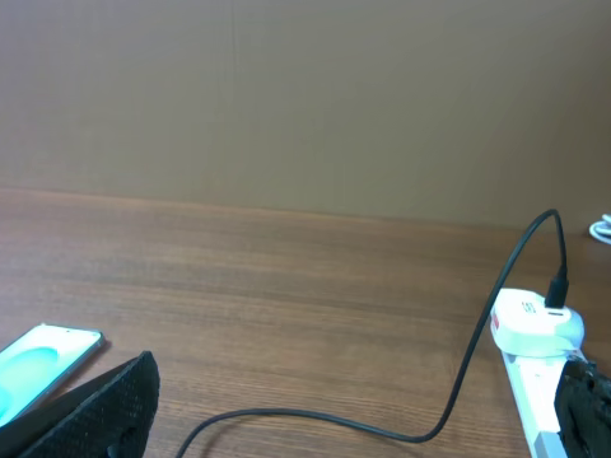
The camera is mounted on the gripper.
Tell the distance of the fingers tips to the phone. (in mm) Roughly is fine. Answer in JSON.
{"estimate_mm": 349}

